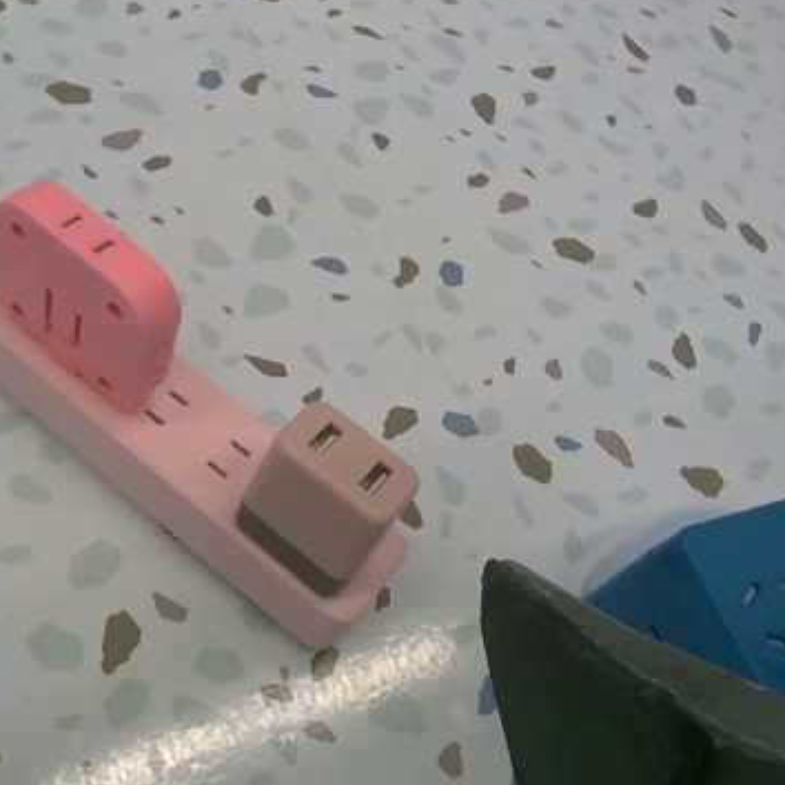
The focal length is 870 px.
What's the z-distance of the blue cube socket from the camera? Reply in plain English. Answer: It's roughly 0.231 meters from the lens.
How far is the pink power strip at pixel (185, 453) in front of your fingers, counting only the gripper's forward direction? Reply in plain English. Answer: About 0.103 meters, forward only.
